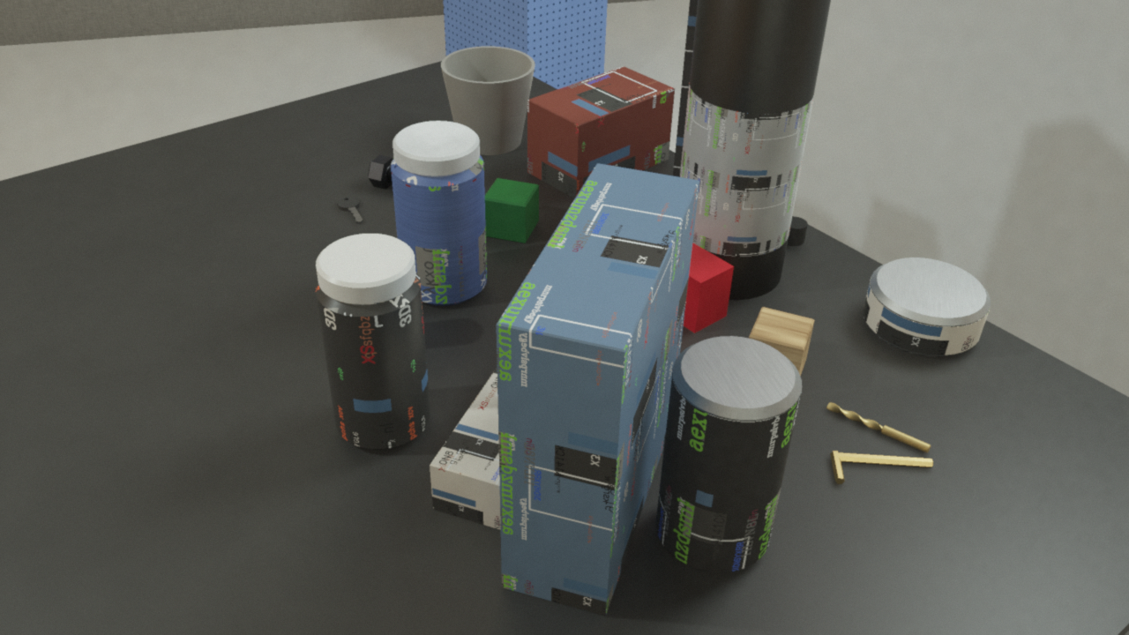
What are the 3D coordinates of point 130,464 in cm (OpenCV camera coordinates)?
(-26.7, 9.0, 62.6)

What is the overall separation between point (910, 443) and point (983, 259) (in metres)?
0.60

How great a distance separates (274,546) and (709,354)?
26.8cm

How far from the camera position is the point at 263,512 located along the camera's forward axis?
1.958 ft

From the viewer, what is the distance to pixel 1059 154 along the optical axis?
3.457 feet

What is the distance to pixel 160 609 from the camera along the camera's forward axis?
1.772ft

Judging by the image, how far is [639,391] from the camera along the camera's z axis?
0.50 meters

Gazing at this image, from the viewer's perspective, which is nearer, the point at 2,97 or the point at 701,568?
the point at 701,568

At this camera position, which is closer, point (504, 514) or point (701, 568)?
point (504, 514)

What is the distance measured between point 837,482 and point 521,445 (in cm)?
23.7

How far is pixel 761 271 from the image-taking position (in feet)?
2.53

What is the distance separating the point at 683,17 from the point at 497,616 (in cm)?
290.5

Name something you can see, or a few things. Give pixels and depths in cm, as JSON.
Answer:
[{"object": "cube", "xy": [512, 210], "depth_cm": 82.3}, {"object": "can", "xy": [926, 307], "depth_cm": 71.9}]

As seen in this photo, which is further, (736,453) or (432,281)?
(432,281)

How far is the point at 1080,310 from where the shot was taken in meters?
1.10

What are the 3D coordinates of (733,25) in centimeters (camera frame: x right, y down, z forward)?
(11.0, -19.0, 66.1)

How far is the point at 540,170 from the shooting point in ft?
3.02

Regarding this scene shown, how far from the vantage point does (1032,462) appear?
2.117 ft
